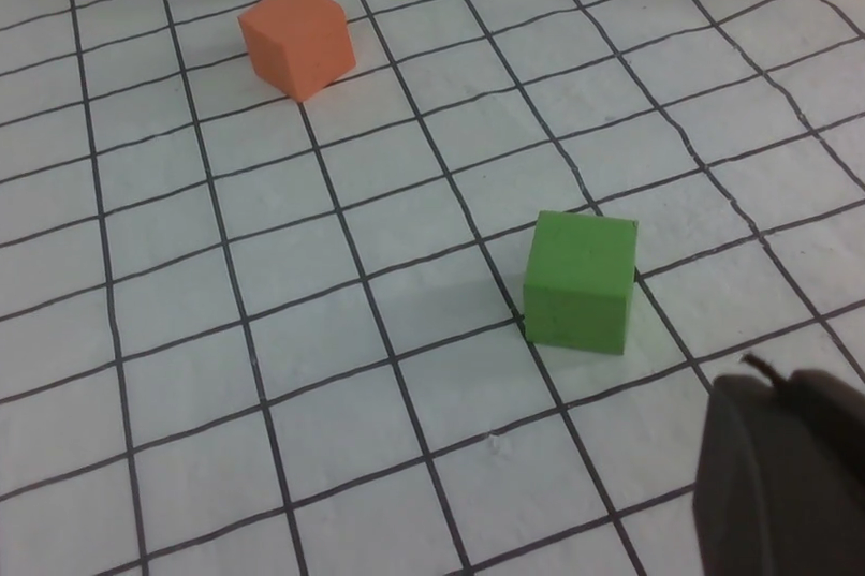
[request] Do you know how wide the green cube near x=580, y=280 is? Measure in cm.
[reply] 3.5 centimetres.
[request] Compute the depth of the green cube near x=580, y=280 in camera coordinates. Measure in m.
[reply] 0.321 metres.
